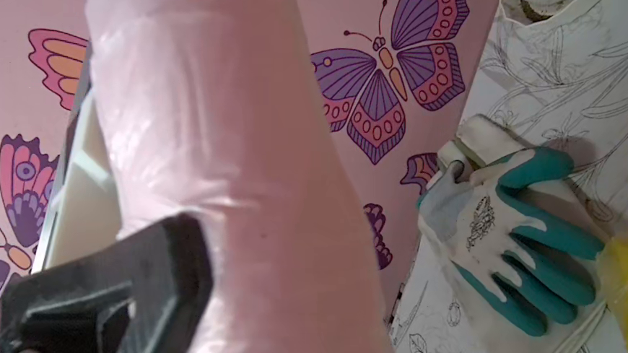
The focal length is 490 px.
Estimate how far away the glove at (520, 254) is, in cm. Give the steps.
Physical span: about 13.5 cm
Opposite edges: (487, 165), (547, 326)
Span in pixels = sqrt((547 - 487)^2 + (326 - 165)^2) = 172 px
Distance = focal length * physical span / span in pixels = 490 * 13.5 / 172 = 38.5 cm
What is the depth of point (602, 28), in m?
0.378
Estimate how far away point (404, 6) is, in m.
0.580
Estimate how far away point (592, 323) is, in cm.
31.7
